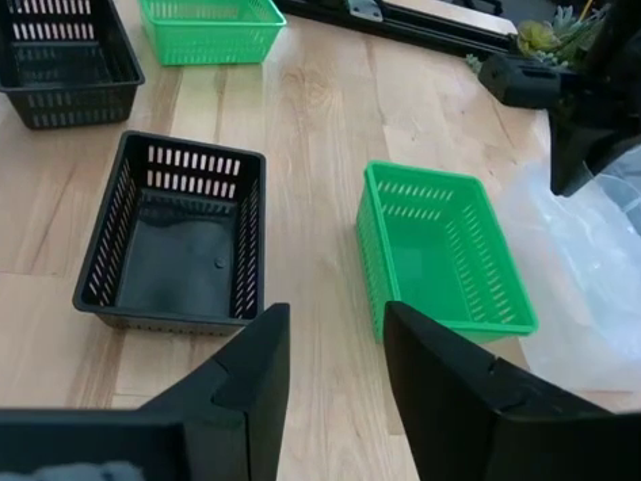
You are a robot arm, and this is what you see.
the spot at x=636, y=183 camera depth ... 0.435 metres.
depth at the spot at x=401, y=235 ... 0.416 metres.
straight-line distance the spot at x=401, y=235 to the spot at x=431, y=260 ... 0.036 metres.
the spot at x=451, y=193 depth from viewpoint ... 0.409 metres.
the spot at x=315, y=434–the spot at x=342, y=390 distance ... 0.037 metres.
